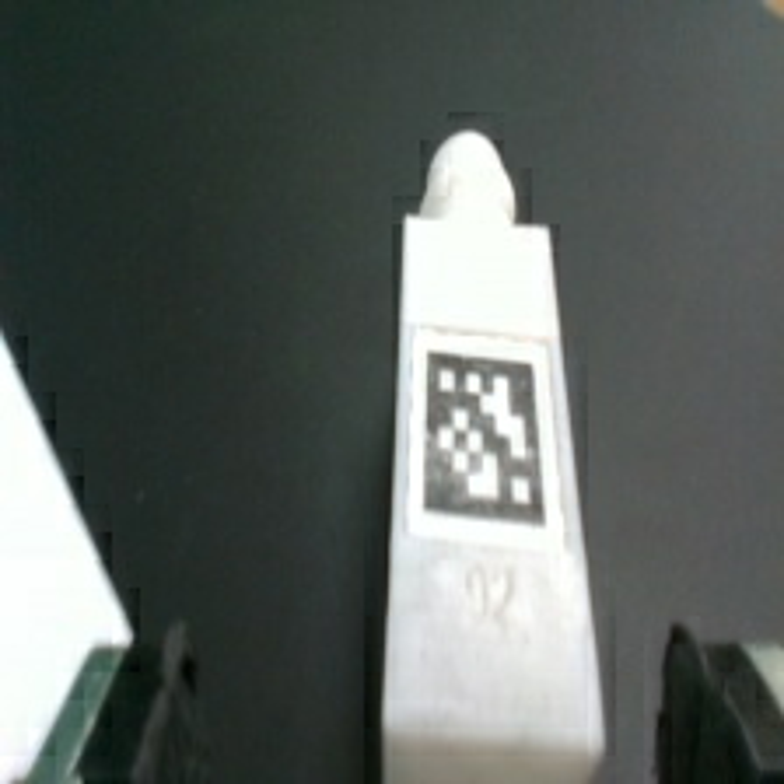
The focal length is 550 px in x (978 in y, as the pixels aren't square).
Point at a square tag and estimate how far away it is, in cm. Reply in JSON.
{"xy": [481, 439], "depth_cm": 9.5}
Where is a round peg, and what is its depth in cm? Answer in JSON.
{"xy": [474, 166], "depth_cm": 12.9}
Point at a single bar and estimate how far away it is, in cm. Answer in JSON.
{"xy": [474, 526], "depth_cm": 8.9}
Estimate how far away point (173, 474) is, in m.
0.127
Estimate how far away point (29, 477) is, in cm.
12.7
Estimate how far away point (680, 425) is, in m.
0.135
